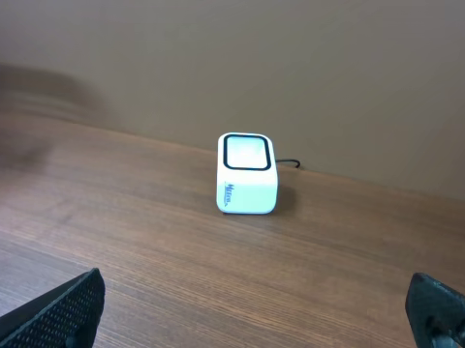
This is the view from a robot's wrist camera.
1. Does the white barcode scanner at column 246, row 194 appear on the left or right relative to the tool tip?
left
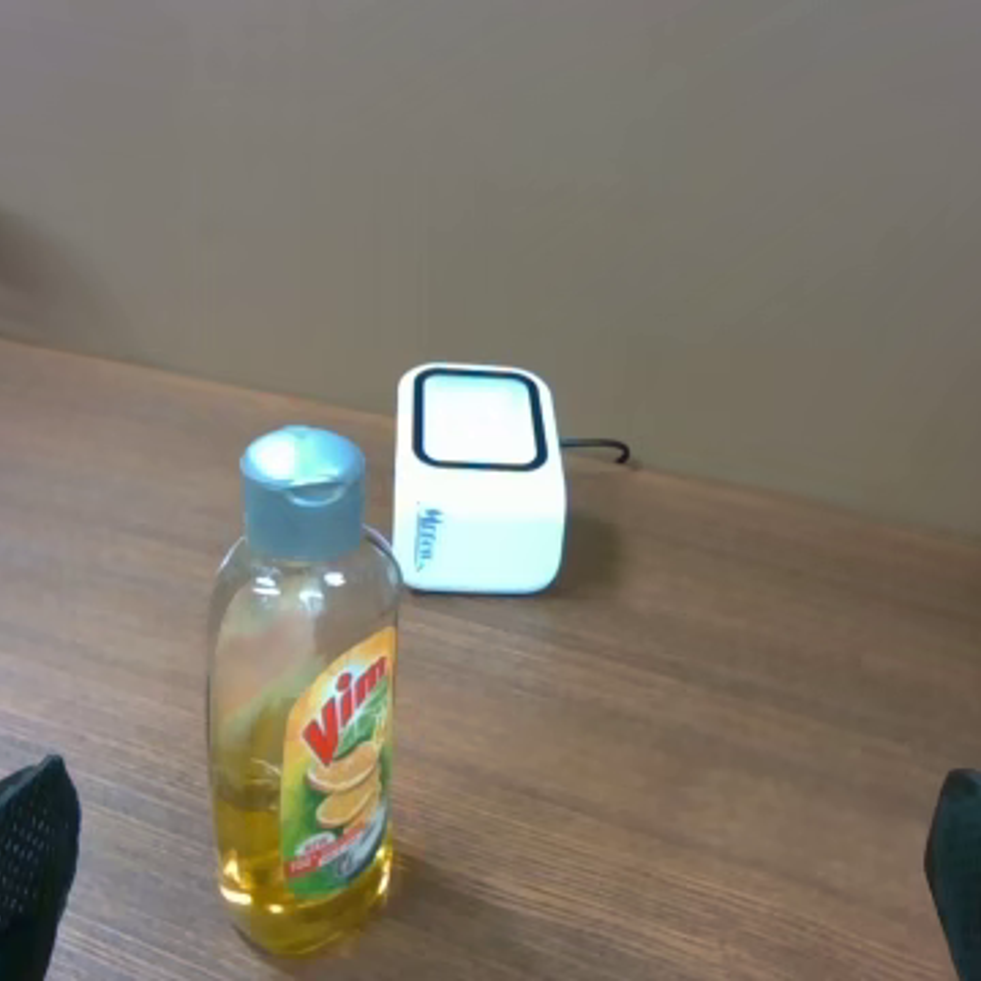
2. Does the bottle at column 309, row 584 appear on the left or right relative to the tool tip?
left
